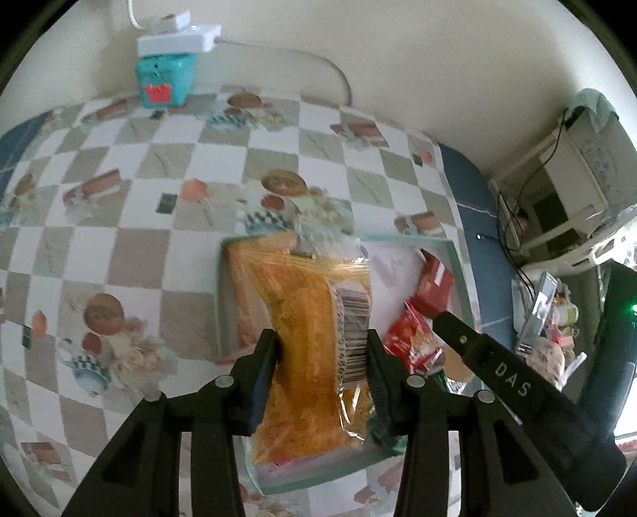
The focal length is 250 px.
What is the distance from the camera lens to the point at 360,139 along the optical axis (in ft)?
1.12

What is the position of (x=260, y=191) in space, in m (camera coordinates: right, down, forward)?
(-0.063, -0.091, 0.256)

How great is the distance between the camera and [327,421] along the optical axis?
0.10 metres

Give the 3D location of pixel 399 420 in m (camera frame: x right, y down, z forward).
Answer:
(0.026, 0.046, 0.063)

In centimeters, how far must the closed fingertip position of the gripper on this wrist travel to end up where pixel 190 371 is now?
13.3

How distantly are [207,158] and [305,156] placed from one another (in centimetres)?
12.6

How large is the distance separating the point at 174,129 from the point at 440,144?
510 millimetres

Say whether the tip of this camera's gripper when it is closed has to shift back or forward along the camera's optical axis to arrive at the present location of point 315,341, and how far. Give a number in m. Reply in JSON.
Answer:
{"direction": "back", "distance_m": 0.032}

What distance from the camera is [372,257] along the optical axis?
0.28 meters

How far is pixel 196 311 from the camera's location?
20.0cm

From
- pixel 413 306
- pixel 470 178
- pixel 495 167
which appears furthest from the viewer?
pixel 495 167

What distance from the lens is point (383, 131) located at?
0.36 meters

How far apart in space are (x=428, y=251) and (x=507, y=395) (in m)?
0.26

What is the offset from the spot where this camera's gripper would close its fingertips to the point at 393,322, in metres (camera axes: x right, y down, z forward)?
(0.085, 0.020, 0.130)

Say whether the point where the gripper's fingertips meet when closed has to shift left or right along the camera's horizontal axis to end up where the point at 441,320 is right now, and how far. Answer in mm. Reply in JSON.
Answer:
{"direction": "right", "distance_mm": 90}

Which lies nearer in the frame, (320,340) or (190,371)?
(320,340)

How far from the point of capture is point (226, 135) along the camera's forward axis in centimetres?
26.4

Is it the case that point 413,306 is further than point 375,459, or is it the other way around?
point 413,306

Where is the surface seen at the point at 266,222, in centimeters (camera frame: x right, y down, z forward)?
(-5.4, -5.4, 24.8)

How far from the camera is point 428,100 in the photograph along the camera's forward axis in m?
0.34

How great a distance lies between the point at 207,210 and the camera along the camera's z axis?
0.23 meters

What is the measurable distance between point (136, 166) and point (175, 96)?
12.7 cm

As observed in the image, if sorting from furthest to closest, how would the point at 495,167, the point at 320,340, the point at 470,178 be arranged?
the point at 495,167
the point at 470,178
the point at 320,340

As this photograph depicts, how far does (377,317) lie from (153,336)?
22.6cm

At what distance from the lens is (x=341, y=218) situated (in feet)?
0.92

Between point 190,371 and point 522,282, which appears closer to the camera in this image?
point 190,371

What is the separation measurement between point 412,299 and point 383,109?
1.172 feet
